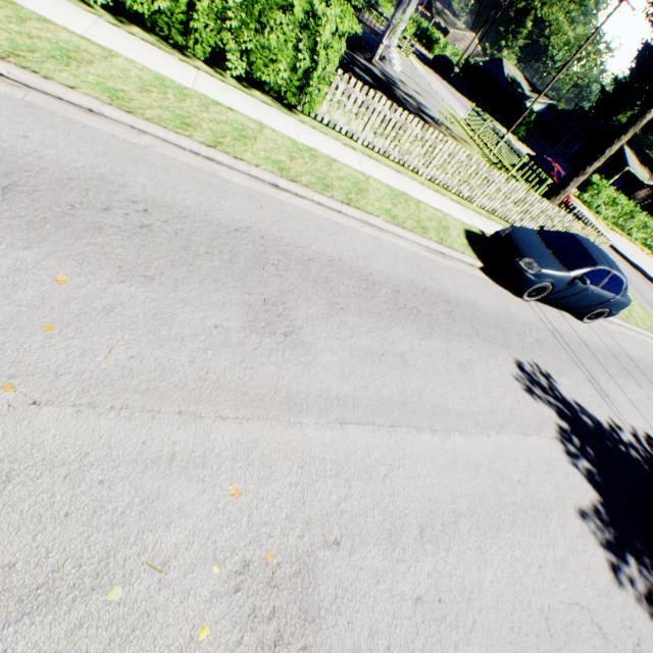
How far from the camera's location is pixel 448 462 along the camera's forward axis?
3996 millimetres

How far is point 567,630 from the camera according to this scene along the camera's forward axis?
3438 millimetres

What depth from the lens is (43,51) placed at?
473cm

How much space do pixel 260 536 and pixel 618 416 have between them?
834 cm

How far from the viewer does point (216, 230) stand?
4.45 metres

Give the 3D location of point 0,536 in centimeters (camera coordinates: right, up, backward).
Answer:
(-194, -125, -194)

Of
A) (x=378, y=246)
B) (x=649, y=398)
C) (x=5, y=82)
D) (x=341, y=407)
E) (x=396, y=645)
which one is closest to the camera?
(x=396, y=645)

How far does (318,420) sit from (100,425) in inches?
75.7

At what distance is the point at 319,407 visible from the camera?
356 centimetres

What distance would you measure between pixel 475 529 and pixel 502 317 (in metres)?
4.97

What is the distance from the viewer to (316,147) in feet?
25.0

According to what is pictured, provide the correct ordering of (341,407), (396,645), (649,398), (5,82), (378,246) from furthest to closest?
(649,398), (378,246), (5,82), (341,407), (396,645)

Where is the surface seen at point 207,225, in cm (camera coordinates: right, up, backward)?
(-161, 136, -441)

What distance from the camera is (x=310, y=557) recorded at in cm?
267

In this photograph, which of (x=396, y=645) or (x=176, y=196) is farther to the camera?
(x=176, y=196)

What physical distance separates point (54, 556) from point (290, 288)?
11.0 feet

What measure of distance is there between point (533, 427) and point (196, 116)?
7795 mm

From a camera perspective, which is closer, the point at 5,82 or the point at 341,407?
the point at 341,407

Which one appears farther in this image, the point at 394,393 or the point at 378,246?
the point at 378,246

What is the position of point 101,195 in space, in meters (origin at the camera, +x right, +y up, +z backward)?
(-2.64, 1.54, -3.84)

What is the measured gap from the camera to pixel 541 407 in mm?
5820

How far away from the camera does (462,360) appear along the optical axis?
548 centimetres

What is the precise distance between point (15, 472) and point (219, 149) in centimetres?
518
